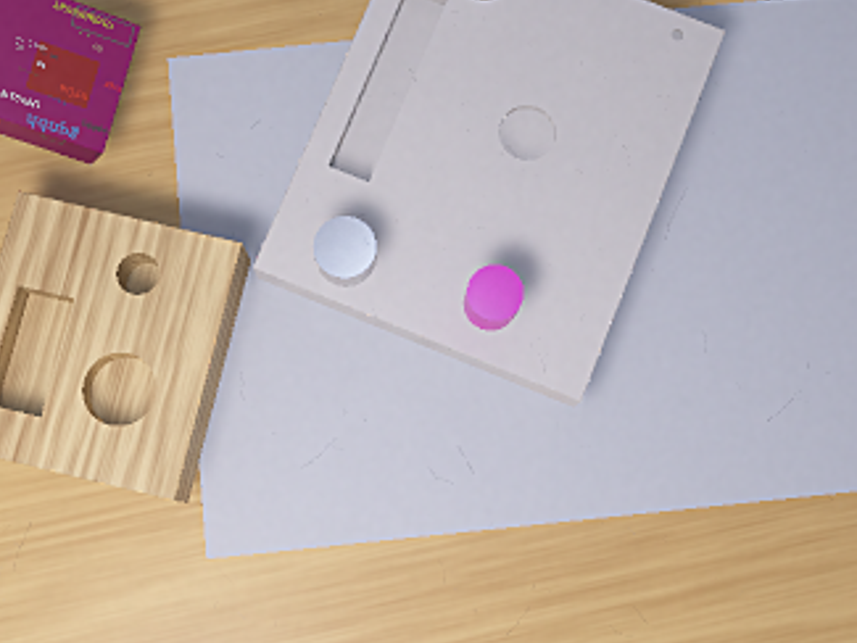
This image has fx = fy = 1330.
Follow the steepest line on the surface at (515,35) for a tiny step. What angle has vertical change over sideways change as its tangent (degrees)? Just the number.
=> 0
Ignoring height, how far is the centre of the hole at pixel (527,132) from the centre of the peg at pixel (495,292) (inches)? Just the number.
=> 3.7
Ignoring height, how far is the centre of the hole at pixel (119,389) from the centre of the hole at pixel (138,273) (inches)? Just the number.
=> 2.3
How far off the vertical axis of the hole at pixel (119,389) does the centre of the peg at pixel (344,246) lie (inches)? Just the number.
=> 5.2
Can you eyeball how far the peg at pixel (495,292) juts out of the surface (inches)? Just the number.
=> 1.2
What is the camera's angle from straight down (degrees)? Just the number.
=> 9
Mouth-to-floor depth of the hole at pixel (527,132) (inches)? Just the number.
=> 0.2
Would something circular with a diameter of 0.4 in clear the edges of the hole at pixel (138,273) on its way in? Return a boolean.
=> True
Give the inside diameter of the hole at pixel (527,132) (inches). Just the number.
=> 1.2
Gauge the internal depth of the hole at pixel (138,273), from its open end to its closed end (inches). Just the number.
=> 1.1
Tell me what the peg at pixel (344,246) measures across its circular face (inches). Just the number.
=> 1.2
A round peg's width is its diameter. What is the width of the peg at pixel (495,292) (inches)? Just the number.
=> 1.1
